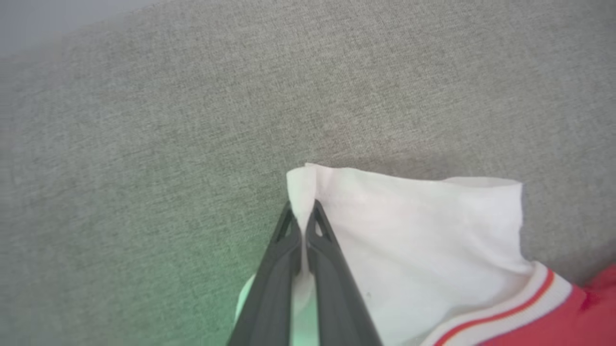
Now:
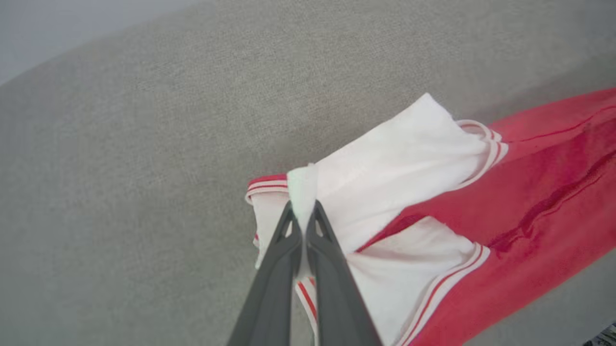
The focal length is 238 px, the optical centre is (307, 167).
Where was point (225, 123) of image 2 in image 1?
[149, 314]
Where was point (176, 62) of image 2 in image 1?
[52, 151]
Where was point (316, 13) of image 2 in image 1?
[354, 54]
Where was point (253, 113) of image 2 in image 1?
[207, 297]
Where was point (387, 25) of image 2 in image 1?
[498, 103]
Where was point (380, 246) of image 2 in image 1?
out of view
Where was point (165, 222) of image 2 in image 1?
out of view
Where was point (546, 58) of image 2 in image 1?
out of view
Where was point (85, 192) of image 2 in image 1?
out of view
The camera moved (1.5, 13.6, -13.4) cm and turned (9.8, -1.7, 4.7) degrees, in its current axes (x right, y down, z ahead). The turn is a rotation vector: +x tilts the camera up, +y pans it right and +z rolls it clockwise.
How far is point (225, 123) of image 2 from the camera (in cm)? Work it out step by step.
Same point in image 1: (149, 314)
Lens distortion: small
Without the rotation = (149, 314) rotated by (-9.8, 1.7, -4.7) degrees = (154, 388)
Shift in y = 388 - 123 = 265 px
Pixels from centre = 388 - 167 = 221 px
Depth = (focal length · move down - pixels from centre · move ahead) / shift = (238 · 13.6 - 221 · (-13.4)) / 265 = (3236.8 - (-2961.4)) / 265 = 6198.2 / 265 = 23.4 cm
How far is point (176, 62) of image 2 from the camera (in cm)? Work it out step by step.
Same point in image 1: (52, 151)
Lens distortion: too large to triangulate
Estimated depth ≈ 25.2 cm
